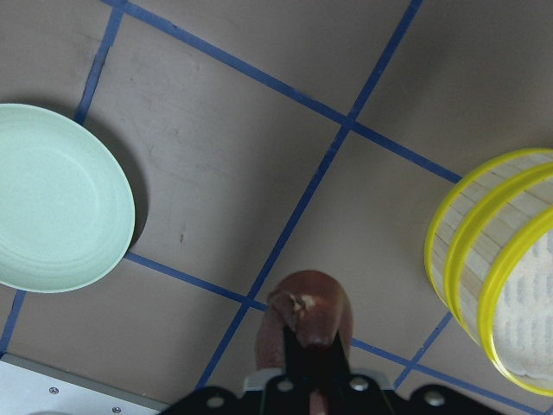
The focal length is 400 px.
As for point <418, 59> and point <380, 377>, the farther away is point <418, 59>.
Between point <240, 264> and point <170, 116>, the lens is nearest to point <170, 116>.
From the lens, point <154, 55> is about 0.38 m away.
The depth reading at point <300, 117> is 0.41 m.
